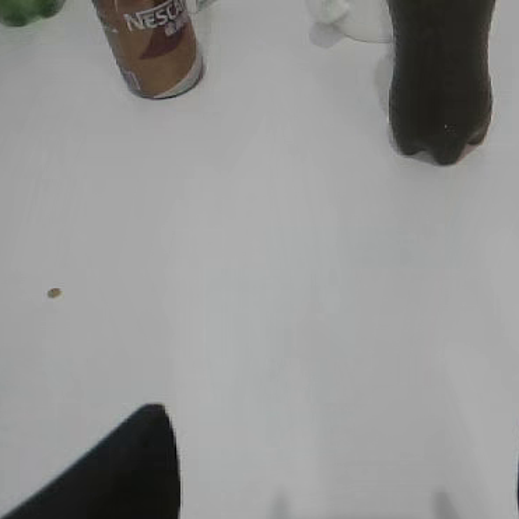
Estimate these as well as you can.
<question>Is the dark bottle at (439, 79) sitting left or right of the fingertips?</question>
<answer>Right.</answer>
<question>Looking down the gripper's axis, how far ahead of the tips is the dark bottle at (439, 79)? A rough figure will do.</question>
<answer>25 centimetres.</answer>
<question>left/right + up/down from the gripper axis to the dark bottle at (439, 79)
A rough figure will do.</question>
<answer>5 centimetres right and 4 centimetres up.</answer>
